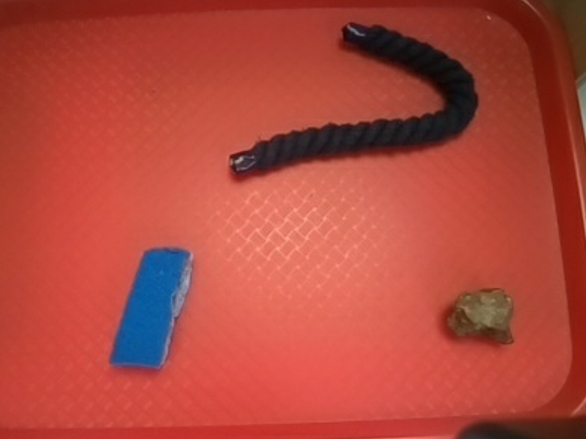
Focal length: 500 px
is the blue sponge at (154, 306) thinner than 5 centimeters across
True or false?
true
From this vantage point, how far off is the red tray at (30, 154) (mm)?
299 millimeters
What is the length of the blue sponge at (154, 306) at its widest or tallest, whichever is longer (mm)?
69 millimeters
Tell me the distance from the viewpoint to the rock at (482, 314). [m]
0.265 meters
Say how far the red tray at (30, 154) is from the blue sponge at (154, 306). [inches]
5.0 inches
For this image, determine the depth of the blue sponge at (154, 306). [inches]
10.8 inches
